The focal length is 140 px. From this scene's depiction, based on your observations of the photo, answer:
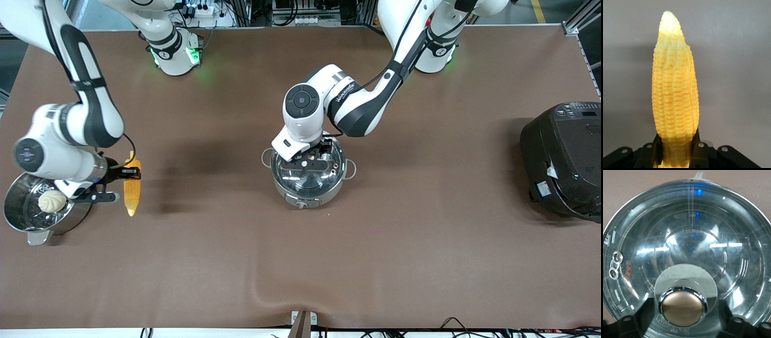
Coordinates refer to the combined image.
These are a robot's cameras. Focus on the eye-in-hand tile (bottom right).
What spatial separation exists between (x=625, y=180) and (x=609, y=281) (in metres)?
0.207

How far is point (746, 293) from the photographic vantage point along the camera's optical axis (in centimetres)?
19.0

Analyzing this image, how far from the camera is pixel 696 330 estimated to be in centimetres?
21.0

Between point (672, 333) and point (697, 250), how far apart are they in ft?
0.433

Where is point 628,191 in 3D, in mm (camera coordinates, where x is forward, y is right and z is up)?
(294, -119, 126)

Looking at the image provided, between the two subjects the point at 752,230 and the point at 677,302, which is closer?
the point at 677,302

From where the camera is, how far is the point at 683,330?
0.213m

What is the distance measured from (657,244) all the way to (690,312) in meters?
0.107

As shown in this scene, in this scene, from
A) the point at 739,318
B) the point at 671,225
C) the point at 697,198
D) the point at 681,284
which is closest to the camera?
the point at 739,318

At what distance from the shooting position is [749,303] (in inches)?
7.39

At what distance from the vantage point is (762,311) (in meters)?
0.179

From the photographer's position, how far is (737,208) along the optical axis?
161 mm

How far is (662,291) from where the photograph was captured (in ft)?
0.487

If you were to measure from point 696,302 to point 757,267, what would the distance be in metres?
0.106

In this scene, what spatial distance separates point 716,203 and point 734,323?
0.127 m

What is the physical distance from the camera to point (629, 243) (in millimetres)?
191

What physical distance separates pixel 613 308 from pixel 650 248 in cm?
9.9

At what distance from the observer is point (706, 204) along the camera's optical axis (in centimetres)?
16.9

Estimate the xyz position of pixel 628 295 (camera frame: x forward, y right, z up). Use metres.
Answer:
(0.209, -0.085, -0.060)

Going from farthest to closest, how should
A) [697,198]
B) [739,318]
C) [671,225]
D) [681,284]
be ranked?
[671,225] → [697,198] → [681,284] → [739,318]

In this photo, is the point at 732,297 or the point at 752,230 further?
the point at 732,297

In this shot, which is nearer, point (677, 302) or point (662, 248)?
point (677, 302)

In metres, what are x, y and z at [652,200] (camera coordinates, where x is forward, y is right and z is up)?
(0.168, -0.040, 0.063)
